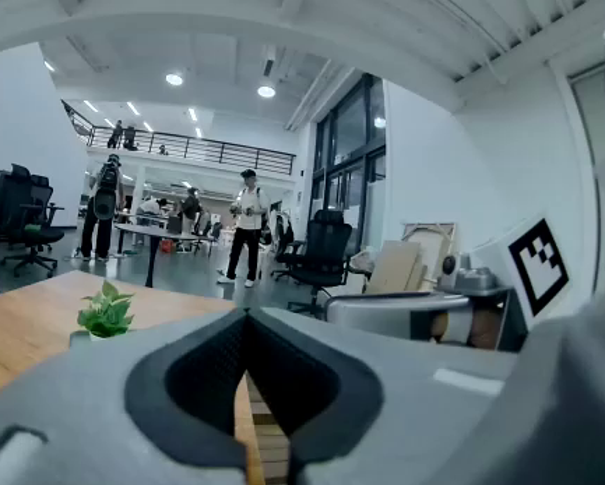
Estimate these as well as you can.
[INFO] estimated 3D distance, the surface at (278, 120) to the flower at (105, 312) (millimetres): 7527
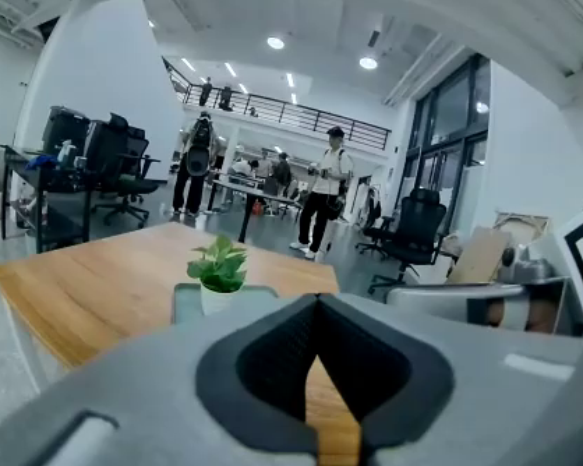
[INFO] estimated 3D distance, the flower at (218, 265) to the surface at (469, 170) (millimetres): 4147
